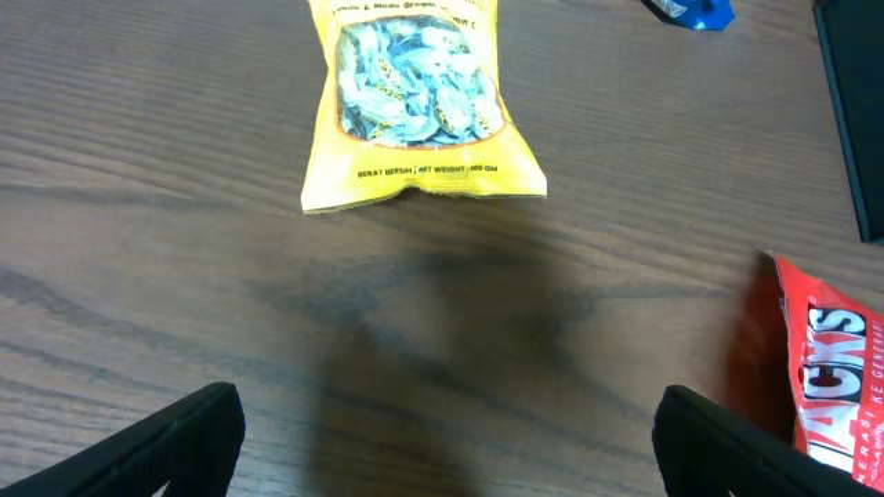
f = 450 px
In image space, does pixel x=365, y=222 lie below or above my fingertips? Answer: Above
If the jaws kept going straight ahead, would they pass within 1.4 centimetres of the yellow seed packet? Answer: No
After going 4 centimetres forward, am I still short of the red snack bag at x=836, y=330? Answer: Yes
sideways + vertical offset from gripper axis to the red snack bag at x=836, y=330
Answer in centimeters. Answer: Right by 16.7 centimetres and down by 4.2 centimetres
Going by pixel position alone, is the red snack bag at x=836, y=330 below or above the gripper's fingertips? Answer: Above
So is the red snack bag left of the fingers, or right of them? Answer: Right
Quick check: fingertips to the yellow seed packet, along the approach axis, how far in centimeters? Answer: 13.6 centimetres
